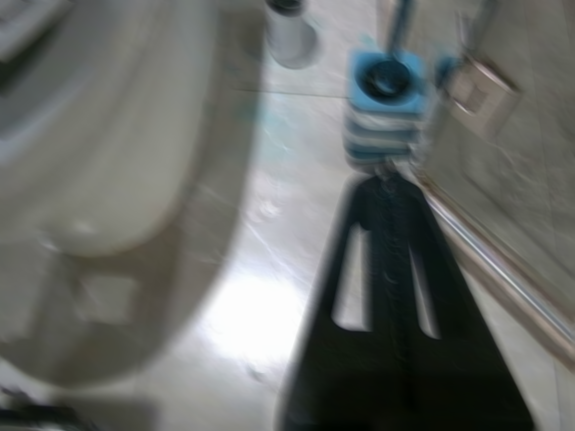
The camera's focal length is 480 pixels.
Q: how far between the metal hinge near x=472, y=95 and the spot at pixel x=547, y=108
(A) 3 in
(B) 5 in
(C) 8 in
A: A
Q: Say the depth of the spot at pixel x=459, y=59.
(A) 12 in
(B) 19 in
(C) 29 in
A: B
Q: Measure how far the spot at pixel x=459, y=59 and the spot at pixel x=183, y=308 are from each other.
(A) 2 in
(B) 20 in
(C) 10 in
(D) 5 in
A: B
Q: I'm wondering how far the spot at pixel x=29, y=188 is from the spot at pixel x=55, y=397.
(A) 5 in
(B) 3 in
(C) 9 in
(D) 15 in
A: D
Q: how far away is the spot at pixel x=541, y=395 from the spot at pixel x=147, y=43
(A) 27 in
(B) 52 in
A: A
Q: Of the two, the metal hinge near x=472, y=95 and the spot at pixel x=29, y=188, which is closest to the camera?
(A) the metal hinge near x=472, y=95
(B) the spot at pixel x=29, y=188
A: B
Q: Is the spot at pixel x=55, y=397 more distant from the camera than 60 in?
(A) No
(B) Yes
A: A
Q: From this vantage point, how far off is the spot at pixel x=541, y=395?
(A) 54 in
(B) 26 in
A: B
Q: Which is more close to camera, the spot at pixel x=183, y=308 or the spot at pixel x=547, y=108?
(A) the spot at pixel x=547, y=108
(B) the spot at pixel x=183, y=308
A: A
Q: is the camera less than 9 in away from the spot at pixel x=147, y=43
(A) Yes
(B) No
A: B
